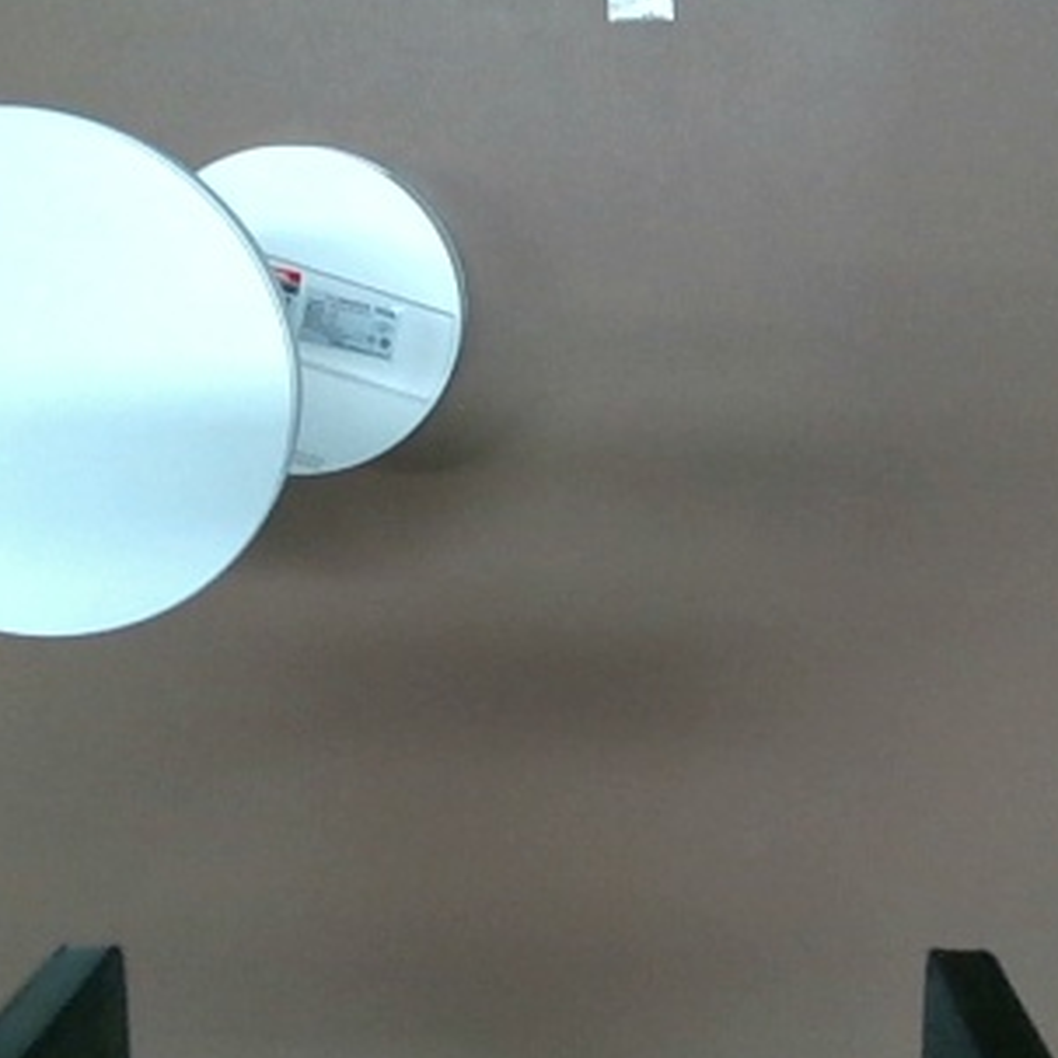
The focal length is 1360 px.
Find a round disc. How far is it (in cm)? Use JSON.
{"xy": [19, 368], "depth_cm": 29.2}
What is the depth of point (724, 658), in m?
0.551
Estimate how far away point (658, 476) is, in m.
0.533
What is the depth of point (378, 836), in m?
0.559
